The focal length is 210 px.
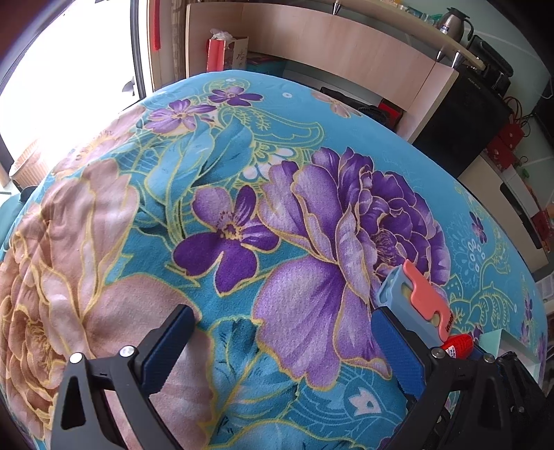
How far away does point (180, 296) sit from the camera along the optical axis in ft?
0.364

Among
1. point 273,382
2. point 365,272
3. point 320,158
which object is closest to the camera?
point 273,382

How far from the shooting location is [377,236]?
0.161 meters

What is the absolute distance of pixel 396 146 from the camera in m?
0.233

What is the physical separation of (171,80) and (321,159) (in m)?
1.362

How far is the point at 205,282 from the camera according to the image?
0.119 meters

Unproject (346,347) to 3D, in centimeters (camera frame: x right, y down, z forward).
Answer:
(4.1, 6.5, 11.7)

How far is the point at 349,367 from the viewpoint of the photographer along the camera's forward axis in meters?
0.111

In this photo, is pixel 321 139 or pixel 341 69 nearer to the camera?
pixel 321 139

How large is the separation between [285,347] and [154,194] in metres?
0.134

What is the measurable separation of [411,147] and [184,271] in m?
0.321

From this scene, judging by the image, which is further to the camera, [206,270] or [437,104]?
[437,104]

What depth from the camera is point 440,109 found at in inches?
26.29

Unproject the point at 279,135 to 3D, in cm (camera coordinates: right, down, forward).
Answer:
(-0.1, -10.7, 19.0)

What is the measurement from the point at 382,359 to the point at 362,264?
0.229ft

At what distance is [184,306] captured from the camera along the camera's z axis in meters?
0.101

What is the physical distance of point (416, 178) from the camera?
20.9cm

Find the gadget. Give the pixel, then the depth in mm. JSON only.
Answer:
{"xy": [419, 301], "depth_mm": 123}
